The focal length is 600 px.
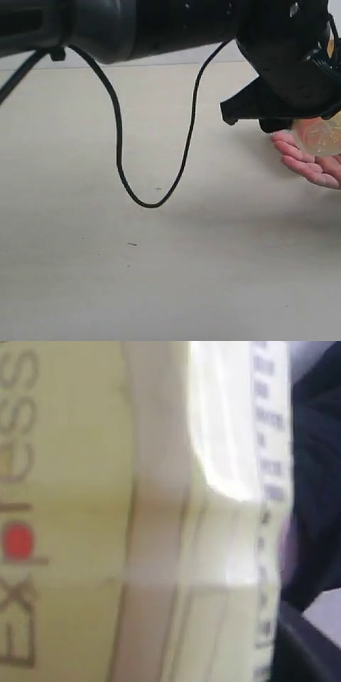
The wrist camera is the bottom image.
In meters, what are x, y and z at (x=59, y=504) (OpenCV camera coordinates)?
(-0.015, -0.001, 0.082)

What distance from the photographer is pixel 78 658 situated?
82mm

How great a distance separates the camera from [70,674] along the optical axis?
0.270 feet

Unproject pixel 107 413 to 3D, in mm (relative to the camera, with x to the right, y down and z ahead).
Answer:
(-9, -13, 82)

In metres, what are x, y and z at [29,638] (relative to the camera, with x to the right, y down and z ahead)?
(-0.020, 0.018, 0.083)

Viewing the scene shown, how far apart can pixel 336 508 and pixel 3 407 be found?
11.23 inches

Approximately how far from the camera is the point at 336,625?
1.512 feet

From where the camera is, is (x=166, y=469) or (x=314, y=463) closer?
(x=166, y=469)

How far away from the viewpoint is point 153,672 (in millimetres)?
83

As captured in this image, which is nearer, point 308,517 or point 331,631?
point 308,517

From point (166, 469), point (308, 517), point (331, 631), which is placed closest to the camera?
point (166, 469)

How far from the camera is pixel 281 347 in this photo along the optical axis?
0.335 ft

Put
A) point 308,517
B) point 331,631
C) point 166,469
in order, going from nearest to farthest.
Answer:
point 166,469
point 308,517
point 331,631

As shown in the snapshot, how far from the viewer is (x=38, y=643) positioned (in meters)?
0.083

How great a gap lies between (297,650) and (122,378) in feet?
0.163

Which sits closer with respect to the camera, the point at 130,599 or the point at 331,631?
the point at 130,599

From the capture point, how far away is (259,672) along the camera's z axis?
0.307 ft

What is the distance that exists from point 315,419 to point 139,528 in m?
0.310

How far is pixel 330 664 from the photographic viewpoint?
9.4 cm

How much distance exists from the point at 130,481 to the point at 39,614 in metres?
0.022

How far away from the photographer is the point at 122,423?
3.23 inches

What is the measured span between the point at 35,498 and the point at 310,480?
0.270 meters

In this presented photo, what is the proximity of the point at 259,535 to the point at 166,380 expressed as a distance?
0.027 metres
